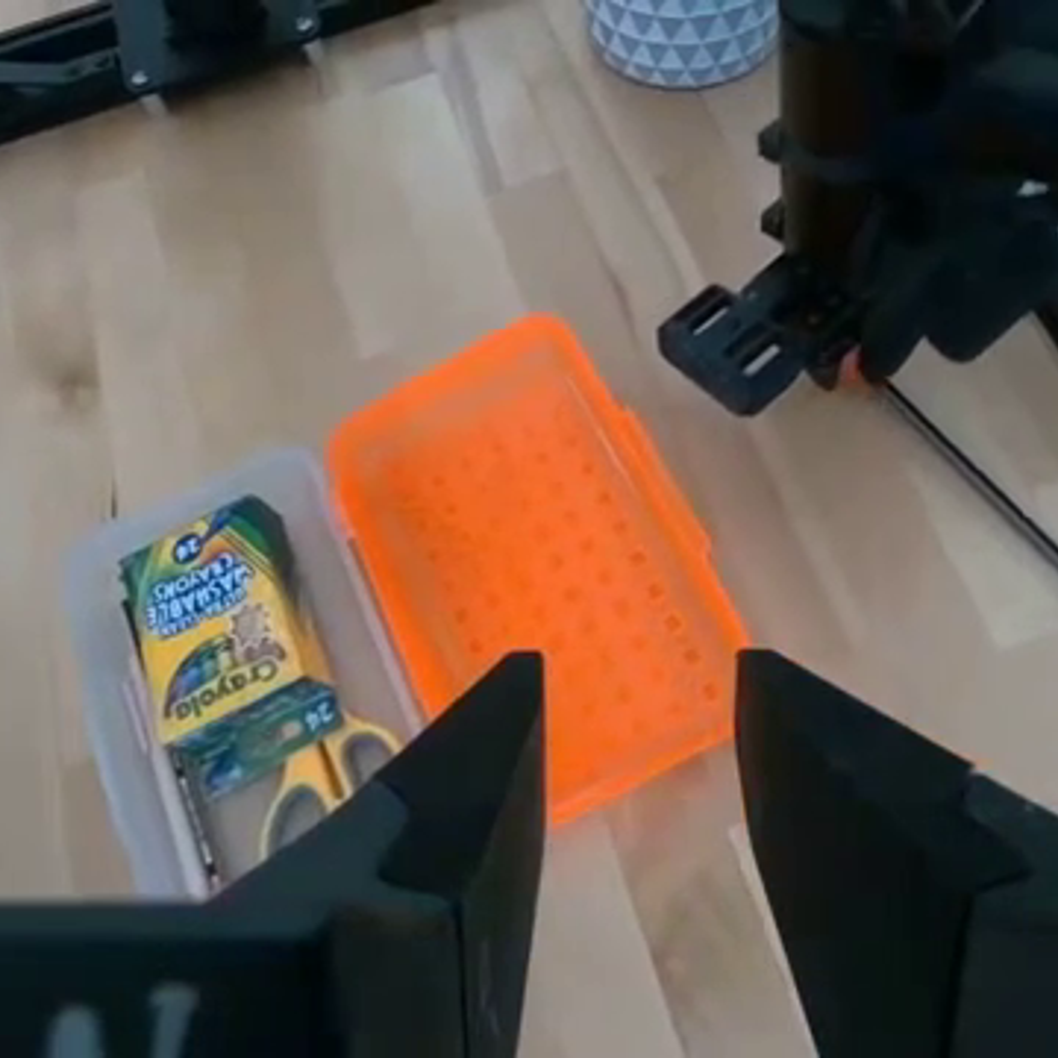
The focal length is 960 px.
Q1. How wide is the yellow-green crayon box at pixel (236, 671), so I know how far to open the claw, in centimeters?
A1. I'd put it at 7.5 centimeters.

